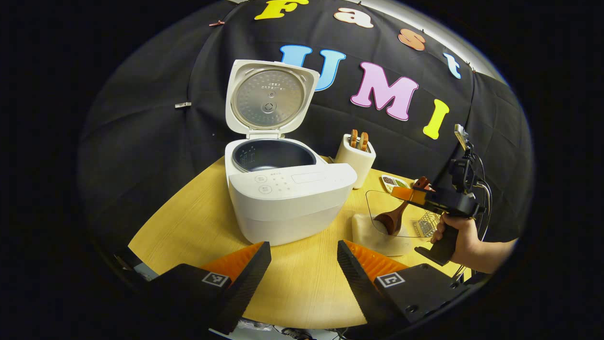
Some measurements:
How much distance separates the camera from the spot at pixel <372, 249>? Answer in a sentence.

The depth is 278mm.

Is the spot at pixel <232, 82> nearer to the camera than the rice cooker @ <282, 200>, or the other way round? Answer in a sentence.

The rice cooker @ <282, 200> is closer to the camera.

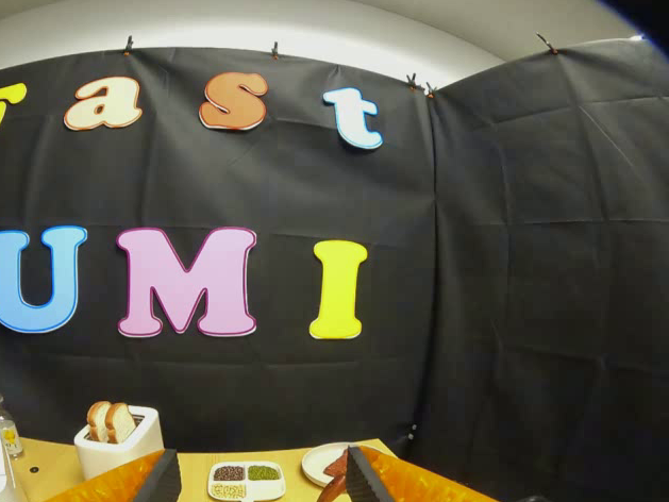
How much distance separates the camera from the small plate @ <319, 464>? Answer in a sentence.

The depth is 616mm.

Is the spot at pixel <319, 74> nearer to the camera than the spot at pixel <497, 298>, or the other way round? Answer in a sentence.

The spot at pixel <497, 298> is closer to the camera.

